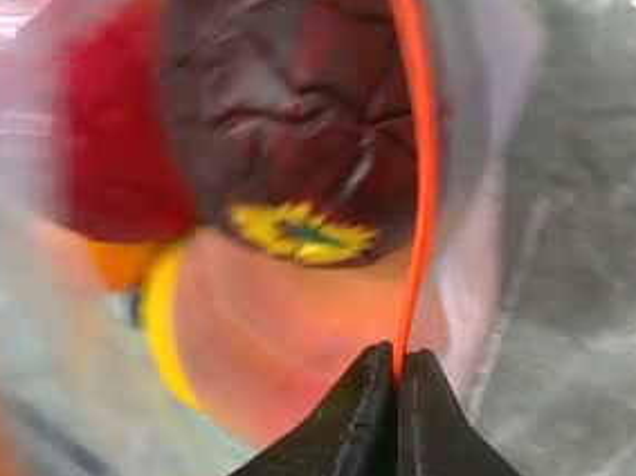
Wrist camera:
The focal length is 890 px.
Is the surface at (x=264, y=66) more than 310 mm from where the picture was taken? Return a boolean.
False
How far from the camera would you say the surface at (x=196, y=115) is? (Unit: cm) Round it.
Roughly 15 cm.
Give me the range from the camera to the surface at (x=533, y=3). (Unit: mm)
Roughly 271 mm.
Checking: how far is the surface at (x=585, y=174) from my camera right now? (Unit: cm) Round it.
Roughly 26 cm.
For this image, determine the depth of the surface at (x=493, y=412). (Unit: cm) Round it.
Roughly 29 cm.
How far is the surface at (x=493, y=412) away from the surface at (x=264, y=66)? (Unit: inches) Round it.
Roughly 7 in.
